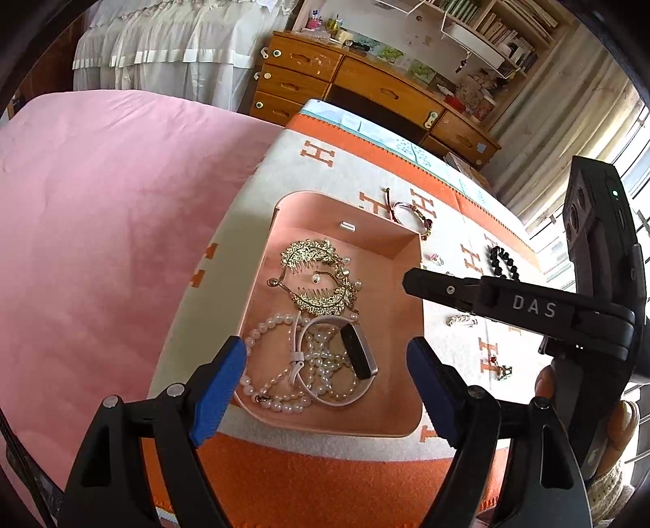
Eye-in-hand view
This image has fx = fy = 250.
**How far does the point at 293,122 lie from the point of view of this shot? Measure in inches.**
It's roughly 13.5in from the lens.

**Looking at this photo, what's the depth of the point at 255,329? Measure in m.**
The depth is 0.172m.

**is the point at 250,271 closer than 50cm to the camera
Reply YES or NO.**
YES

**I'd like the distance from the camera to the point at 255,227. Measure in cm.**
Its depth is about 22.4cm.

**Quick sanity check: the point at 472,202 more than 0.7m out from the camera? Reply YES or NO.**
NO

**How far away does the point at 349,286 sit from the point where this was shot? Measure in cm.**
Close to 21.8cm.

